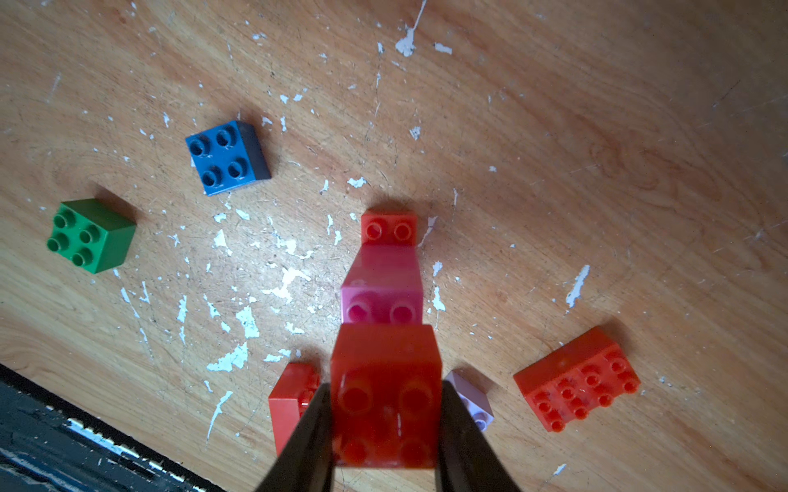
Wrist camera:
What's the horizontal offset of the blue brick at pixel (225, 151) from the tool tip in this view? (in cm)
left 9.0
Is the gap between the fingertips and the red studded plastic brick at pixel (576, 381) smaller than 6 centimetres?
No
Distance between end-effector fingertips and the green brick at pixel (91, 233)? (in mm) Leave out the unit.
199
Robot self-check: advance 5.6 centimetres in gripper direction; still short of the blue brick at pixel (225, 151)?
Yes
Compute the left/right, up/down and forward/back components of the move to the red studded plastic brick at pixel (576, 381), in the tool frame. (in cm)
right 11.9, down 6.4, forward 5.6
